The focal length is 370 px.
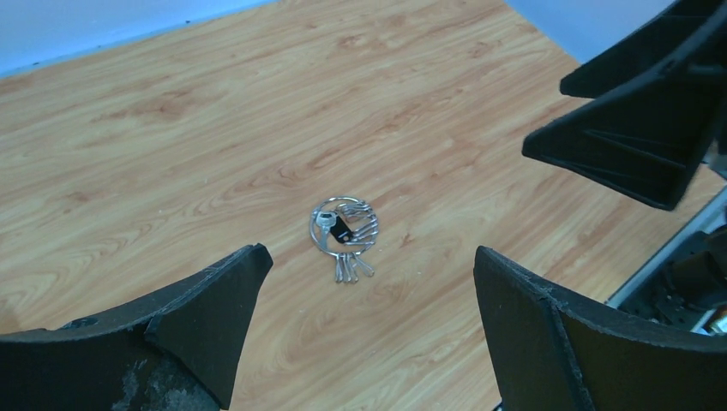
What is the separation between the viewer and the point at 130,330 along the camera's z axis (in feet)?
0.220

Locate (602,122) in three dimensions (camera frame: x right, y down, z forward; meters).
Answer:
(0.114, -0.042, 0.180)

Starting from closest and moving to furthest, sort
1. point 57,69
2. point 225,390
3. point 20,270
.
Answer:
1. point 225,390
2. point 20,270
3. point 57,69

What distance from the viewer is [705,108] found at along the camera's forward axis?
0.152 meters

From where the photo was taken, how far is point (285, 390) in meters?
0.370

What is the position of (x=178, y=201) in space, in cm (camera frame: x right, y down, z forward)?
(-23.5, -0.9, 45.3)

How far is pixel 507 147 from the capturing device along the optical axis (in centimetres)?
56.3

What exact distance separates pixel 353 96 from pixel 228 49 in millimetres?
218

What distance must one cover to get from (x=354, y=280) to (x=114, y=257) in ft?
0.888

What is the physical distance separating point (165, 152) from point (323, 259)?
0.840ft

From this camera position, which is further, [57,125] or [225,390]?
[57,125]

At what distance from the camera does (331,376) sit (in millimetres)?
381

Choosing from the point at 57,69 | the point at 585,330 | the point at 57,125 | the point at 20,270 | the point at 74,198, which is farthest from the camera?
the point at 57,69

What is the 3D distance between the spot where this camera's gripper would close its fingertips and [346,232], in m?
0.311

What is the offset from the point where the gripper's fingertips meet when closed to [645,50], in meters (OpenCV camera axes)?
(0.177, -0.119, 0.083)

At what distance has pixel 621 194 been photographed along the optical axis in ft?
1.788

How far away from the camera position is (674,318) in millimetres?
448

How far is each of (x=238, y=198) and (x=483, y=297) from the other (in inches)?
15.47

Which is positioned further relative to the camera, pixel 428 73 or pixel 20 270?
pixel 428 73

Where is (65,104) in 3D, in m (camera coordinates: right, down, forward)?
(-0.417, -0.143, 0.501)

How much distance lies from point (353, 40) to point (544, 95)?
0.341 m

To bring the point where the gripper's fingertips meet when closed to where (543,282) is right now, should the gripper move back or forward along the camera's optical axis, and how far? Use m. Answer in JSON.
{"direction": "back", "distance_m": 0.045}

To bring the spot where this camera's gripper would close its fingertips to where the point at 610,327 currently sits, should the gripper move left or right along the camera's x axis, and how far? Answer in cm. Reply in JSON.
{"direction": "right", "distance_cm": 4.8}

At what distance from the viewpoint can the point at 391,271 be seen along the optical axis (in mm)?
444

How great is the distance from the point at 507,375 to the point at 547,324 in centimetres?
3.4

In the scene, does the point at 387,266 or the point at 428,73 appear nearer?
the point at 387,266

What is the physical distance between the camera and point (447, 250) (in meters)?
0.467
